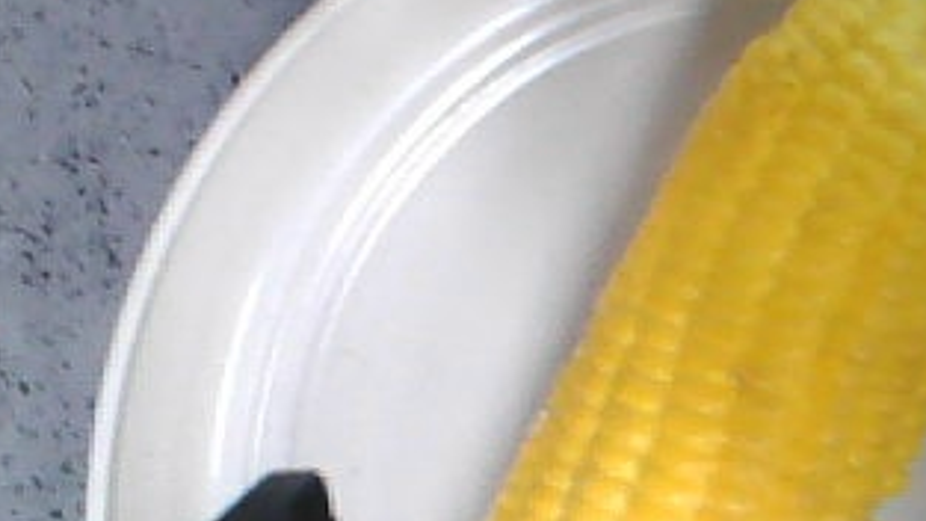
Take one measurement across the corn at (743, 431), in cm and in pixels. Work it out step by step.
Actual size ≈ 4.3 cm
Edge pixels: (571, 357), (889, 494)
Size in pixels = √((889 − 571)² + (494 − 357)²) = 346 px
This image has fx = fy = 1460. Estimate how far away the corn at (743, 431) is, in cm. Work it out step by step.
Depth = focal length × actual size ÷ size in pixels = 1460 × 4.3 ÷ 346 = 18.1 cm
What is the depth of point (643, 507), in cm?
17.0
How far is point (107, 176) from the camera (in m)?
0.250
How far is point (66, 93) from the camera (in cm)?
25.3
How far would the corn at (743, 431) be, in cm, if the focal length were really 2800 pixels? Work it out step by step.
Depth = focal length × actual size ÷ size in pixels = 2800 × 4.3 ÷ 346 = 34.8 cm
